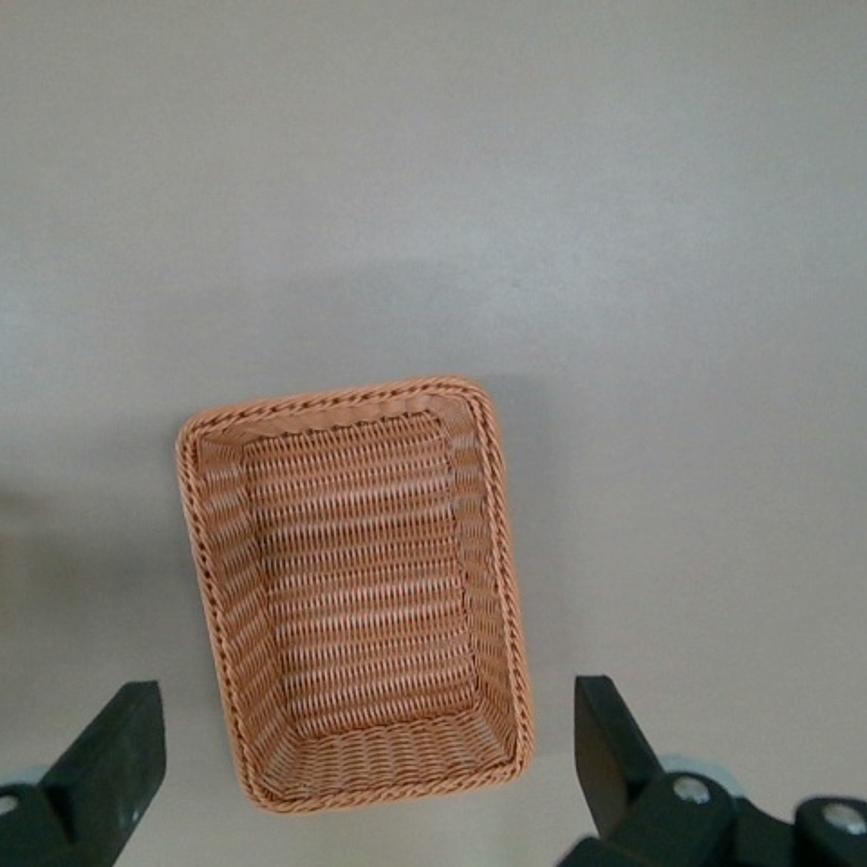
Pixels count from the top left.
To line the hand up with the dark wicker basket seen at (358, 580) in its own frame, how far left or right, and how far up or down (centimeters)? The gripper should go 3.4 centimeters to the left and 11.2 centimeters down.
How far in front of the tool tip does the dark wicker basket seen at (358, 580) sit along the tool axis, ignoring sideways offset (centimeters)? About 41.9 centimeters.
